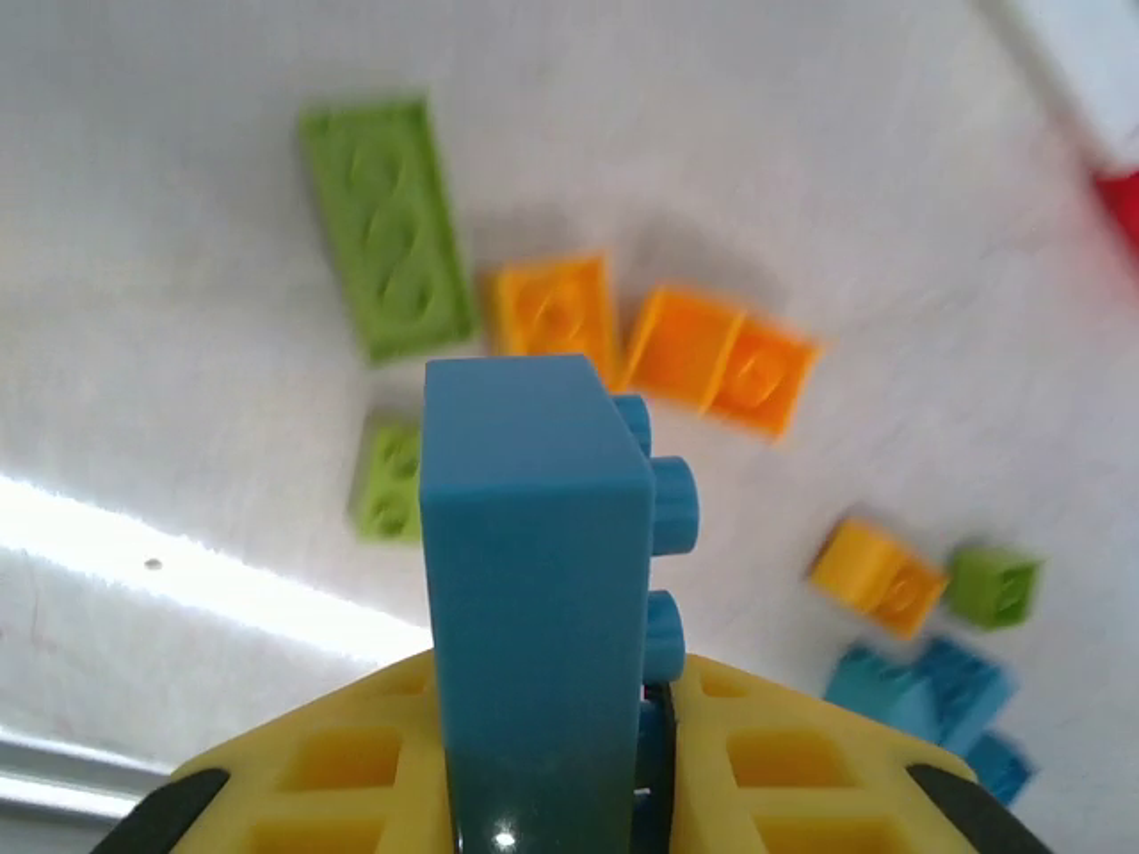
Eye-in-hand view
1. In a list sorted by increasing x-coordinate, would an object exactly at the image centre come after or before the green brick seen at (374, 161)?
After.
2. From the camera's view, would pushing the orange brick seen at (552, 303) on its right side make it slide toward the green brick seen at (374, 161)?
Yes.
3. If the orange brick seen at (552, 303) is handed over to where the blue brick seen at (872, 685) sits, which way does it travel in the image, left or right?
Right.
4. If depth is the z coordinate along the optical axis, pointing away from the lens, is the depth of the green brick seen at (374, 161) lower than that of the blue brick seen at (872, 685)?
Yes.
